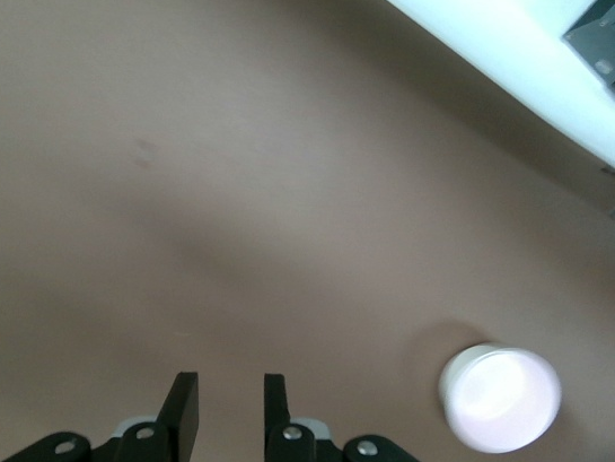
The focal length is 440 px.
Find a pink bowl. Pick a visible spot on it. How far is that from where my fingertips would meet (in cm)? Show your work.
Where the fingertips would meet: pixel (229, 398), depth ≈ 16.4 cm
Pink bowl: pixel (499, 397), depth ≈ 51.6 cm
Forward = object depth - fingertip depth = 51.6 - 16.4 = 35.2 cm
Right of the fingertips ≈ 29.8 cm
Down from the fingertips ≈ 13.3 cm
Distance = √(forward² + right² + down²) = √(35.2² + 29.8² + 13.3²) = 48.0 cm
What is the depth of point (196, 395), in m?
0.18
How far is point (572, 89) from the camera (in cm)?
46.2
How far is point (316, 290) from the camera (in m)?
0.51
